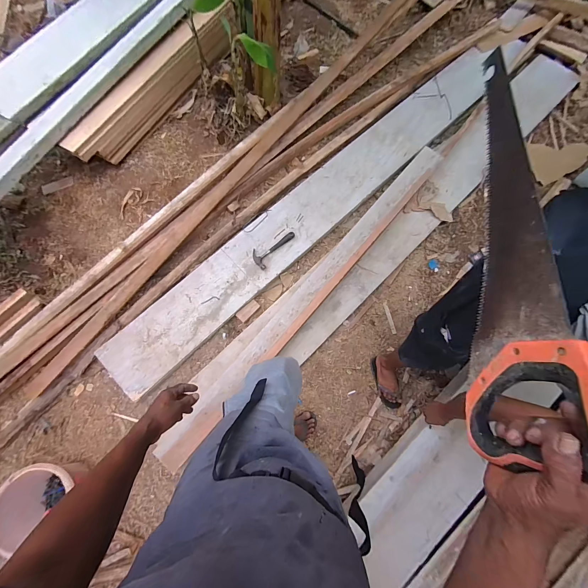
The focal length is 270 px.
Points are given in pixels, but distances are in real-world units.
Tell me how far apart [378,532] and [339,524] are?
0.921 meters

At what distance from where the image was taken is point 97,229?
1.380m

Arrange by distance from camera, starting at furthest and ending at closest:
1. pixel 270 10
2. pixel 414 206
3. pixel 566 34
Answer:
pixel 566 34
pixel 414 206
pixel 270 10

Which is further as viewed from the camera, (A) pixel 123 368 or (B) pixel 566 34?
(B) pixel 566 34

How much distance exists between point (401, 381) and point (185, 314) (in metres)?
1.061

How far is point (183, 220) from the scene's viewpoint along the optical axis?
4.296 feet

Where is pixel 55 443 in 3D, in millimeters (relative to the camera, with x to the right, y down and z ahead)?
(-1016, 639, 1174)

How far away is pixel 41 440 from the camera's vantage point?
116.1 cm

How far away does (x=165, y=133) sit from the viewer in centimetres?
152.0

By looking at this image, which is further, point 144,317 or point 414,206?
point 414,206

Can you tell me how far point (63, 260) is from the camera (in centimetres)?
134.0

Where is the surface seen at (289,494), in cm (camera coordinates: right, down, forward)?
(-0.5, 24.4, 33.5)

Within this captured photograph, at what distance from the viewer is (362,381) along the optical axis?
1.280 meters

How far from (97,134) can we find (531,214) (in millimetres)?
1763

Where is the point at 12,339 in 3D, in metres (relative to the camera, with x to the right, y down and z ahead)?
(-1.211, 0.196, 1.182)

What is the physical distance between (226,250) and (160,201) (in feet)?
1.427

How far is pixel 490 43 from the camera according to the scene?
65.59 inches

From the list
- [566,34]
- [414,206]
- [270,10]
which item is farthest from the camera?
[566,34]

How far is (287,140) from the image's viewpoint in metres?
1.455

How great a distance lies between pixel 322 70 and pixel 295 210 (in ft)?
3.186

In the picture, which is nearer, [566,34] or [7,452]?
[7,452]

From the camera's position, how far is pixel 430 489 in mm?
988

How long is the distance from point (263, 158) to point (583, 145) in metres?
1.799
